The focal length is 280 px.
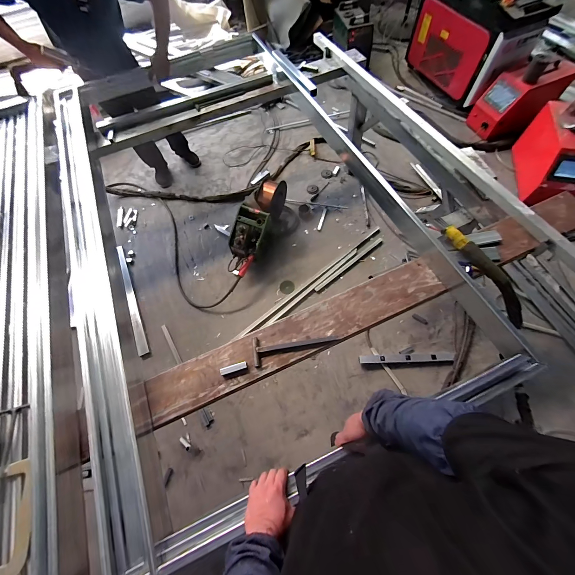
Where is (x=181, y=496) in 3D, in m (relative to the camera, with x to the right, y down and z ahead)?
(-0.481, 0.947, 1.250)

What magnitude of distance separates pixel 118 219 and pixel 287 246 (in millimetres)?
1241

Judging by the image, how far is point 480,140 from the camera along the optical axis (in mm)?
2157

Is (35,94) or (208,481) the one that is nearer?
(208,481)

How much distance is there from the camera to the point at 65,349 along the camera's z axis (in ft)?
2.881

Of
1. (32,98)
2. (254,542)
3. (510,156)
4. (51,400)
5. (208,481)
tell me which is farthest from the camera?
(510,156)

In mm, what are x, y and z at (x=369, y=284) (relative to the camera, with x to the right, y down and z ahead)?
(283, -10, 959)

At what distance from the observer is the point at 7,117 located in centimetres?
139.6

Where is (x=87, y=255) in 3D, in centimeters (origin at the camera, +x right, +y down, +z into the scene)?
(-71.8, -11.4, 98.7)

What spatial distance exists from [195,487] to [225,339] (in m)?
0.698

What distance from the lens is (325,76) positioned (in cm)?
154.7

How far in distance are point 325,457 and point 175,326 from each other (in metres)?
1.213

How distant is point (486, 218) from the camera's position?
1137 mm

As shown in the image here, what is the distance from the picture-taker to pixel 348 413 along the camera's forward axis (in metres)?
1.367

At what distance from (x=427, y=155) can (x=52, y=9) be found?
1856 mm

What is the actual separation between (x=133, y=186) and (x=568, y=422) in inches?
117.01

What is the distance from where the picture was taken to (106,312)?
2.926 ft

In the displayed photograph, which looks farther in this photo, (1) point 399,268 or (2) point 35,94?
(2) point 35,94

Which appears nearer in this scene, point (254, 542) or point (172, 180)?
point (254, 542)

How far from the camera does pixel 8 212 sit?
113.7 cm

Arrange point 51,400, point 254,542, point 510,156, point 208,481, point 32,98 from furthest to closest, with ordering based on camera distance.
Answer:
1. point 510,156
2. point 32,98
3. point 208,481
4. point 51,400
5. point 254,542

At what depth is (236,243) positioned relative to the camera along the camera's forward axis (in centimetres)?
155.7

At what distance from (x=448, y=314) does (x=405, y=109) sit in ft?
3.501
